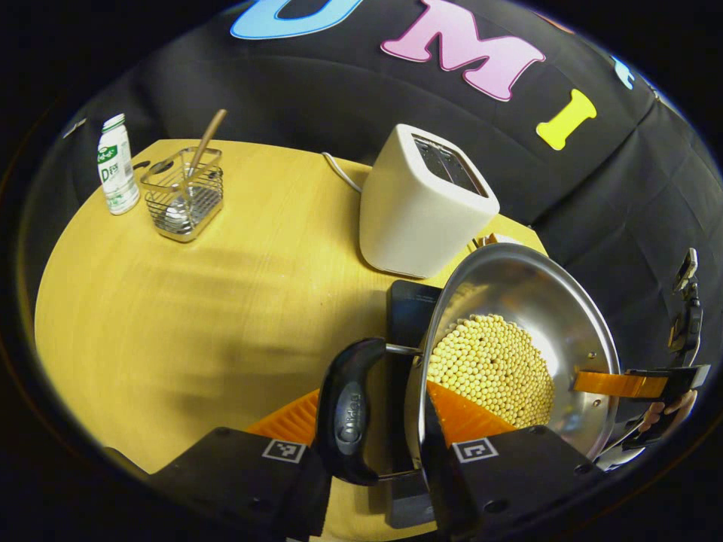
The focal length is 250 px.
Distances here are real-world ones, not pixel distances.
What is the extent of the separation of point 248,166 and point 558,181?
0.98 metres

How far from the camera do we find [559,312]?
0.797ft

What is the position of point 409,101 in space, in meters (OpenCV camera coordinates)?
(0.104, -0.467, 0.435)

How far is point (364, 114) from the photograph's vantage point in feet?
1.52

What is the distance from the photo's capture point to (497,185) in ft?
2.15

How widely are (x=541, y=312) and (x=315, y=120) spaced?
633 millimetres

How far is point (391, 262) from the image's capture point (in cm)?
31.4

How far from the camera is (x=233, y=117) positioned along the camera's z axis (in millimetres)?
414

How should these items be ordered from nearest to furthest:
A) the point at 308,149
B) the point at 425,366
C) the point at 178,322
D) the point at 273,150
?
the point at 425,366 < the point at 178,322 < the point at 273,150 < the point at 308,149

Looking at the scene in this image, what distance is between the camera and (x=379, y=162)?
342 mm

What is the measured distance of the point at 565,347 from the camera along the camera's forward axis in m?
0.23

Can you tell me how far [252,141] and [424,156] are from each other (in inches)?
18.77

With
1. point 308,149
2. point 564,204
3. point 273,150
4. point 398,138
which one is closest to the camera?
point 398,138

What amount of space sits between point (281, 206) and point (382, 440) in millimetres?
383

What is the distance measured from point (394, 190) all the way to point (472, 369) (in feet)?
0.74

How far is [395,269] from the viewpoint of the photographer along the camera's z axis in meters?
0.33

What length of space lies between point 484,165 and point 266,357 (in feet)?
2.46

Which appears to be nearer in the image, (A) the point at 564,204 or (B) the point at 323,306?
(B) the point at 323,306

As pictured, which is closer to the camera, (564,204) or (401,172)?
(401,172)

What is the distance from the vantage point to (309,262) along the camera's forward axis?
0.31 meters

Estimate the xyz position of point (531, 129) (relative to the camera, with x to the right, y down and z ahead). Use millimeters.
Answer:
(493, -490, 463)

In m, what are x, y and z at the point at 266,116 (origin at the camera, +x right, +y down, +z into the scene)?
(-0.239, -0.426, 0.438)

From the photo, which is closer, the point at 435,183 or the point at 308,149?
the point at 435,183
